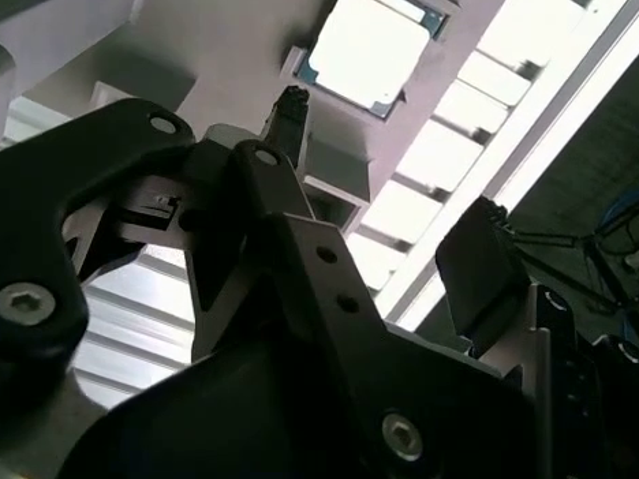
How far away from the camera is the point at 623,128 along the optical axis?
44.42 inches

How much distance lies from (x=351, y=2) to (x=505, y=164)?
12.3 centimetres

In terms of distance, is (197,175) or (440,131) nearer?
(197,175)

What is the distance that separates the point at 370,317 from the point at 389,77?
17.8cm

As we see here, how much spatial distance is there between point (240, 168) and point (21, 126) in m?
0.230

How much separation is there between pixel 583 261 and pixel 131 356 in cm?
115.3

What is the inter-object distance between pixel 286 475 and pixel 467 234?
0.096m

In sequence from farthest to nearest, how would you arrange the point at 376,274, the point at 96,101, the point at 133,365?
the point at 133,365 → the point at 376,274 → the point at 96,101

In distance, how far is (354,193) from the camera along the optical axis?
248mm

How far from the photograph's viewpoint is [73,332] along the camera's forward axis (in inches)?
2.56

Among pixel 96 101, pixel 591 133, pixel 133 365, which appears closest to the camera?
pixel 96 101

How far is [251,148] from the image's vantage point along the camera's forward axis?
0.111 m

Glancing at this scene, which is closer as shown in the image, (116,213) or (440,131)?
(116,213)

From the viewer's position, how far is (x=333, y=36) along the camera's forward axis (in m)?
0.226

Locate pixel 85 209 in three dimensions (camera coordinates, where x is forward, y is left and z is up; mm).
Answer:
(85, 36, 5)

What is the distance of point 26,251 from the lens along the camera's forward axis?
7.0cm

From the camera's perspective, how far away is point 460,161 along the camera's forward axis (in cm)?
28.4

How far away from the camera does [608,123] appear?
1.121 metres

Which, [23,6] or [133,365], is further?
[133,365]

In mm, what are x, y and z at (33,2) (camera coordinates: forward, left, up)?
(146, 77, 64)

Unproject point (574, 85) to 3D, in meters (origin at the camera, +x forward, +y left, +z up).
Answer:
(0.256, -0.126, 0.076)

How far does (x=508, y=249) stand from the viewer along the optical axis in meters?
0.132

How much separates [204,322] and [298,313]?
31mm
